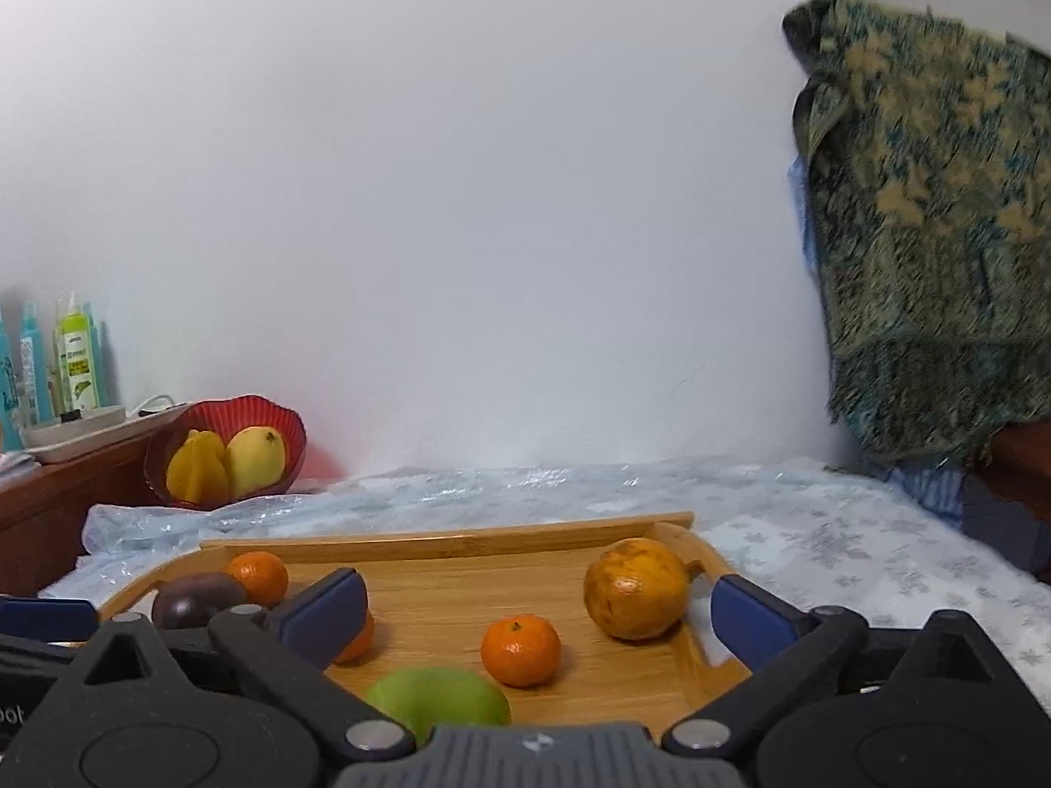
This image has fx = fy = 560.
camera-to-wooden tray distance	33.0 cm
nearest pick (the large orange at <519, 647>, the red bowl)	The large orange
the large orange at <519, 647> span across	3.6 cm
